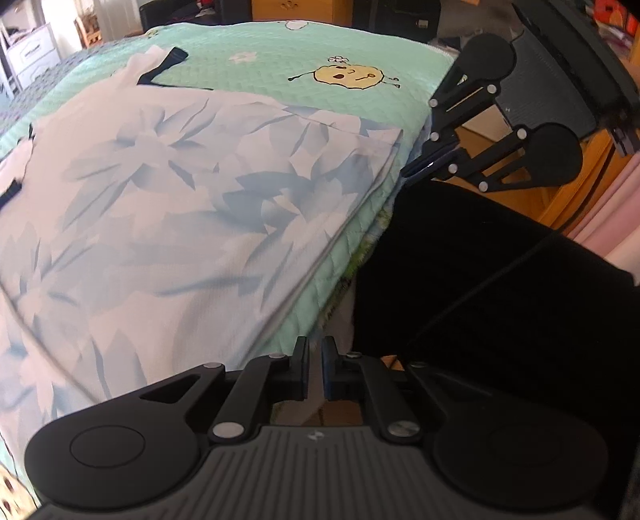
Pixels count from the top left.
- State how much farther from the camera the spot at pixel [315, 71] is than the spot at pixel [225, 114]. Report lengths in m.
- Roughly 0.063 m.
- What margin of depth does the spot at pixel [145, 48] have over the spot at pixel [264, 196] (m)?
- Roughly 0.305 m.
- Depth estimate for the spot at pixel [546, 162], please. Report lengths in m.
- Roughly 0.147 m.
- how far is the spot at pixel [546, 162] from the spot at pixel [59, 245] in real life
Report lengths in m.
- Roughly 0.404 m.
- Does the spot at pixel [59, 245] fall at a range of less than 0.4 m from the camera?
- Yes.
